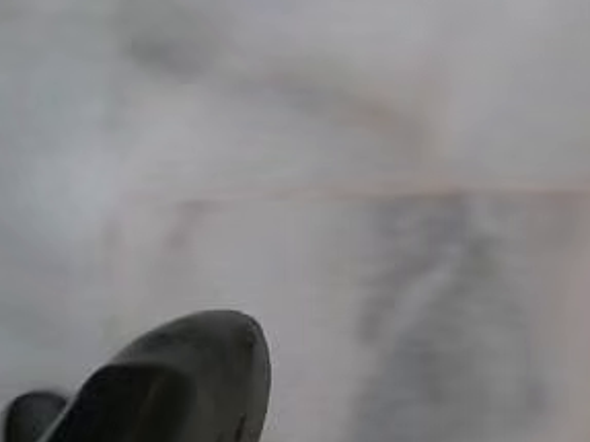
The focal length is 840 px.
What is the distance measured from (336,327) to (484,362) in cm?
11.5

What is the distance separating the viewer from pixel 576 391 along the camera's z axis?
58.4 centimetres

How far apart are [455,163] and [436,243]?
63 mm

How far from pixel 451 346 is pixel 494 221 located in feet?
0.33

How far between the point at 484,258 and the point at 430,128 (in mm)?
109

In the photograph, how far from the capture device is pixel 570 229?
604 mm

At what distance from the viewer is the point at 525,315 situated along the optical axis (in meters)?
0.60

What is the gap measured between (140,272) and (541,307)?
31.2 centimetres

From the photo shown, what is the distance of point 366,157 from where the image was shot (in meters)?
0.65

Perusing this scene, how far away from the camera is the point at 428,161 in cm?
63.8

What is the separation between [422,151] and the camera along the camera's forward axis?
2.102ft

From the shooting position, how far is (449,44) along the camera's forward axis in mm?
667

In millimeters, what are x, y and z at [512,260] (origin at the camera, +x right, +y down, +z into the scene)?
(162, 29, 609)

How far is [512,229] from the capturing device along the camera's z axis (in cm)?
61.3

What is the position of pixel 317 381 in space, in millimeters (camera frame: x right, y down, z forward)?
(16, 122, 626)

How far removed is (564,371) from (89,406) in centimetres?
56.8

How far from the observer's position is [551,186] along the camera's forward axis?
0.61m

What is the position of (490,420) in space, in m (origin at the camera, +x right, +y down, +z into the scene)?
(0.144, 0.148, 0.594)
